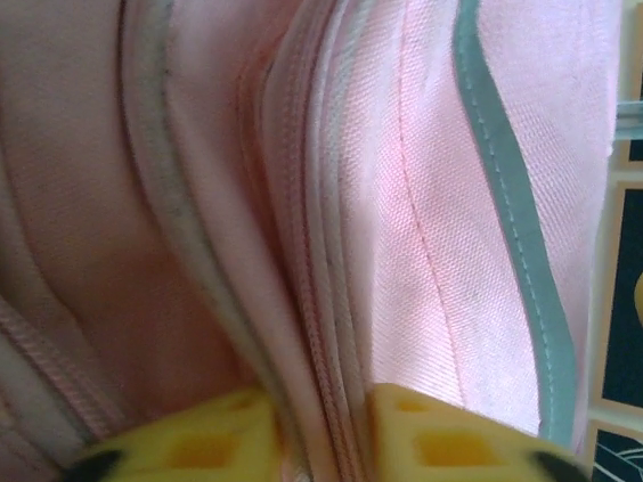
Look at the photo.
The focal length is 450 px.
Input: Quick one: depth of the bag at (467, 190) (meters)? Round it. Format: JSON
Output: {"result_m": 0.12}
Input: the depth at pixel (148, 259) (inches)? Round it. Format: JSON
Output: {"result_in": 3}
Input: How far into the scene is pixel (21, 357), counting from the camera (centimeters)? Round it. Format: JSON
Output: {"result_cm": 7}
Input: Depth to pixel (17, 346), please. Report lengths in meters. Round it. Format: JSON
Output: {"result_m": 0.07}
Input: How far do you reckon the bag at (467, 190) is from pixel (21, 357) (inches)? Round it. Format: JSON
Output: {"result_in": 4}
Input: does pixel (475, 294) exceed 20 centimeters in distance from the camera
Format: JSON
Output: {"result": false}
